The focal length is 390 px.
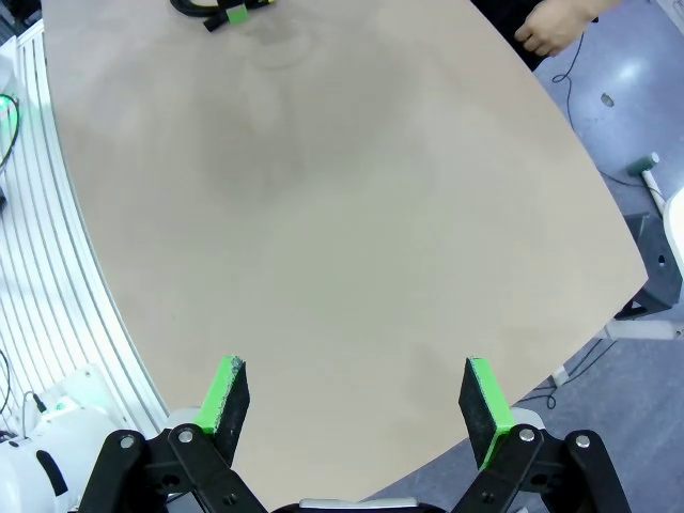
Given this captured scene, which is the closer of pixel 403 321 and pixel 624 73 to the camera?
pixel 403 321

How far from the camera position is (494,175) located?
414 mm

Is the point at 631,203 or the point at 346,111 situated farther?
the point at 631,203

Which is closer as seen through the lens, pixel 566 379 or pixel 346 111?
pixel 346 111

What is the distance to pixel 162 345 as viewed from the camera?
0.373 m

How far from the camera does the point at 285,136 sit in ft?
1.338

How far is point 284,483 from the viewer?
361 millimetres

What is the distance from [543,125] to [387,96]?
0.206 meters

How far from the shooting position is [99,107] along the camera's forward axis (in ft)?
1.323

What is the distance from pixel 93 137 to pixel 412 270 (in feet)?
1.383

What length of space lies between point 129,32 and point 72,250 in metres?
0.353

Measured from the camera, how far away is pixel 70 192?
534 mm

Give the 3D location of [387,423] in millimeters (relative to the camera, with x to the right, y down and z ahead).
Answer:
(46, 165, 375)

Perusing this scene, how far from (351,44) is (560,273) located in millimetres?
377

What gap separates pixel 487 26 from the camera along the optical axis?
1.460 ft

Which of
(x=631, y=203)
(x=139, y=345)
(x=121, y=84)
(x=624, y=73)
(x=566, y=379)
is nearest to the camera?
(x=139, y=345)

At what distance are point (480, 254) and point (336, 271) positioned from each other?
15.8 cm

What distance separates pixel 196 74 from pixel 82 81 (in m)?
0.182

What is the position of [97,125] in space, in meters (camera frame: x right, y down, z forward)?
(-0.312, -0.177, 0.400)

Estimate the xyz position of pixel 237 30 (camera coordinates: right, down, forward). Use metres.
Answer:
(-0.137, -0.304, 0.425)

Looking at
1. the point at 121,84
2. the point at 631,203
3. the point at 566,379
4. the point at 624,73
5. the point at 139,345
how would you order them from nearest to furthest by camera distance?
the point at 139,345 < the point at 121,84 < the point at 566,379 < the point at 631,203 < the point at 624,73

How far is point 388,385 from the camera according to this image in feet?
1.246

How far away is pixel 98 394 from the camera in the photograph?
0.482 metres
